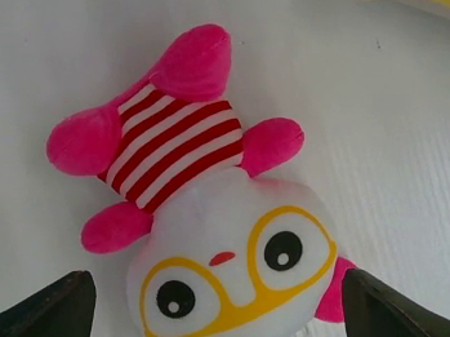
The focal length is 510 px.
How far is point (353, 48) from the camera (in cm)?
31.9
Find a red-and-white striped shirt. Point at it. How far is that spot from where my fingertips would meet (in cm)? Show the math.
Where the fingertips would meet: pixel (216, 284), depth ≈ 14.9 cm
Red-and-white striped shirt: pixel (176, 141), depth ≈ 26.5 cm
Ahead = object depth − fingertip depth = 26.5 − 14.9 = 11.6 cm
Right of the fingertips ≈ -2.0 cm
Down from the fingertips ≈ -6.0 cm
Total distance = √(ahead² + right² + down²) = √(11.6² + (-2.0)² + (-6.0)²) = 13.2 cm
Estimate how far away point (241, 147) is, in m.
0.273
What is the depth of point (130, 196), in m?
0.275
